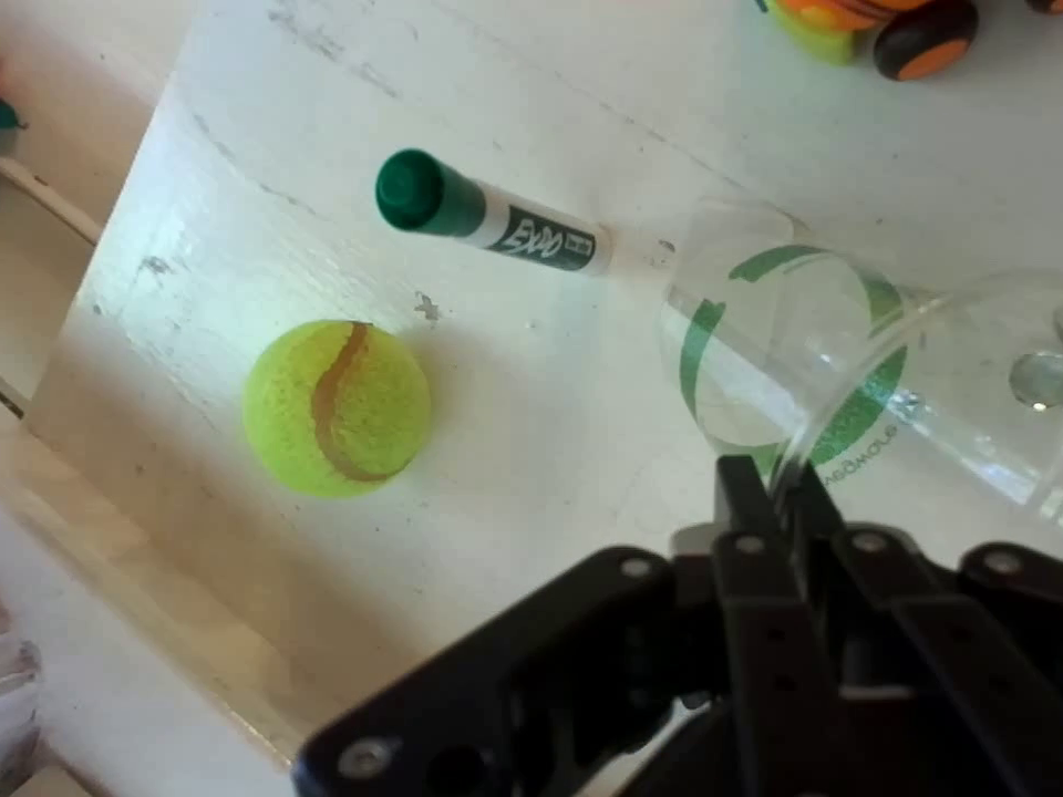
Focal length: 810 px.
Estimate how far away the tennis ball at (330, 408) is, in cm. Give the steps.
Real size ~ 6.0 cm
Edges: (243, 408), (430, 408)
Size in the image = 430 - 243 = 187 px
Depth = focal length * real size / size in the image = 810 * 6.0 / 187 = 26.0 cm
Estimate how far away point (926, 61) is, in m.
0.237
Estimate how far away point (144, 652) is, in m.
0.272
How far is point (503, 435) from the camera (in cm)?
30.7
